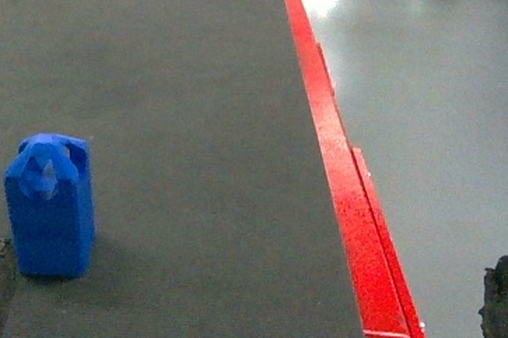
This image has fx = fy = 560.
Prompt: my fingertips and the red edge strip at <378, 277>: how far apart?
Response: Roughly 32.9 centimeters

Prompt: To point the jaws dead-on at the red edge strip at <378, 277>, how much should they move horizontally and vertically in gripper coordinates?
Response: 12.1 centimeters to the right, 22.5 centimeters down

